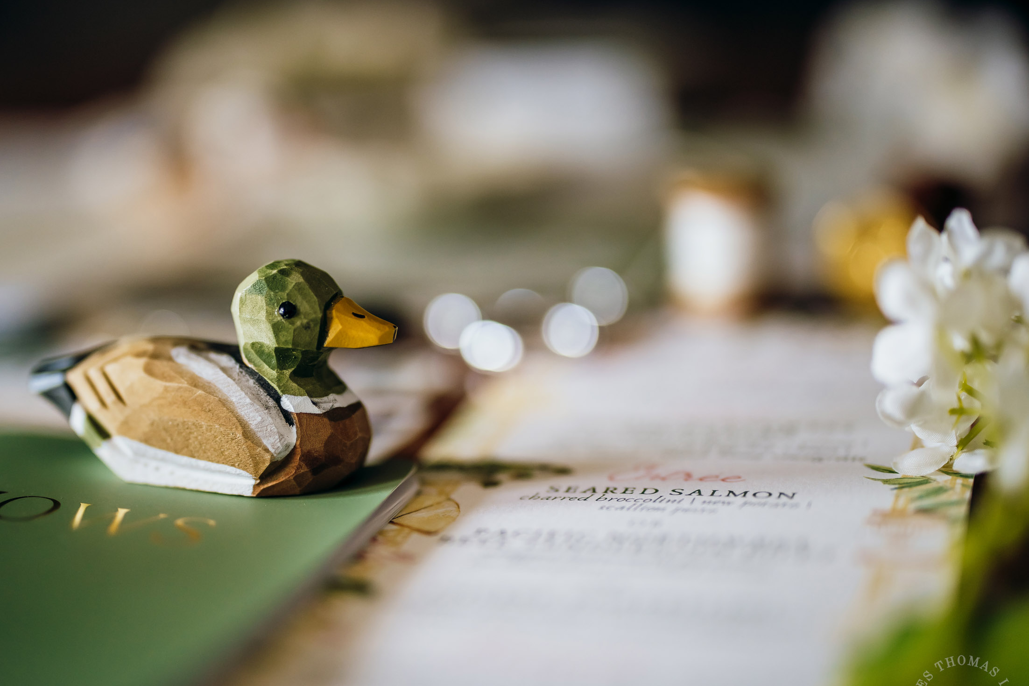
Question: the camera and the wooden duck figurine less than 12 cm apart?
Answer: no

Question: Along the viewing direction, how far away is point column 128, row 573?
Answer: 20.3 cm

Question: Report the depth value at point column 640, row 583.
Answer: 20.1 cm

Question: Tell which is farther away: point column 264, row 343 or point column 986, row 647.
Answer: point column 264, row 343

